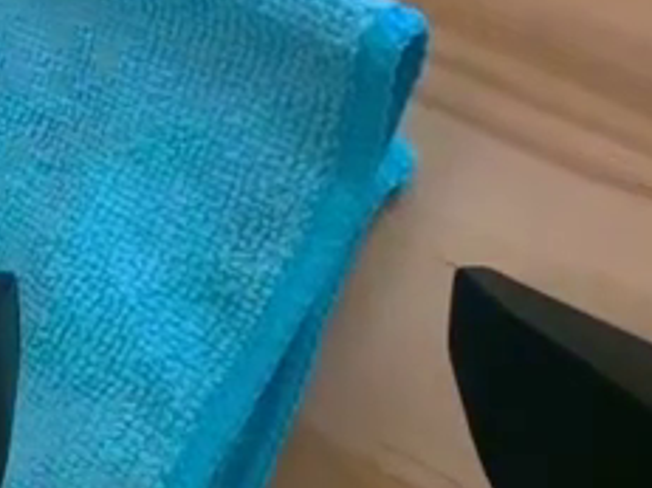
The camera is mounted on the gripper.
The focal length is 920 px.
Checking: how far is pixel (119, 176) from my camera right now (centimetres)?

14.4 cm

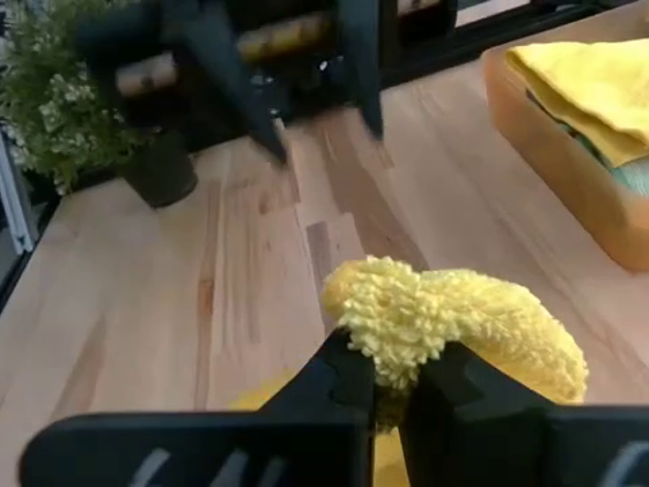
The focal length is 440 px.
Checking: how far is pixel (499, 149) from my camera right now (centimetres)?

39.9 cm

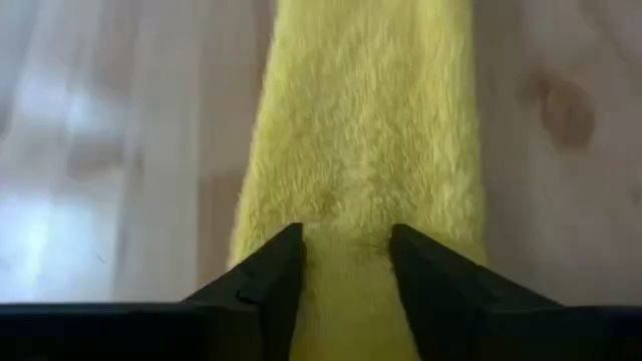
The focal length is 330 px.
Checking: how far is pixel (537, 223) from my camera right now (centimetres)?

11.3 cm

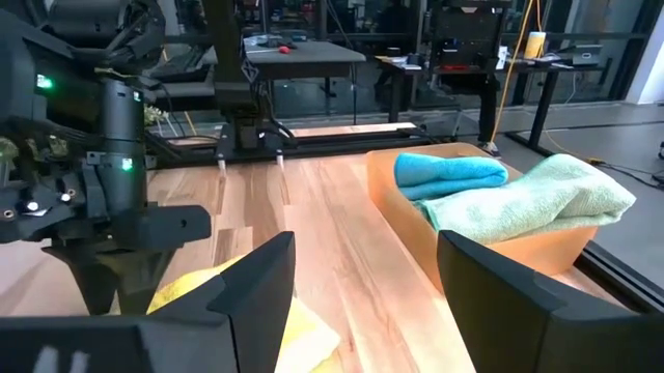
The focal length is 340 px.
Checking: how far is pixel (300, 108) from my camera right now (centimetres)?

352.8 cm

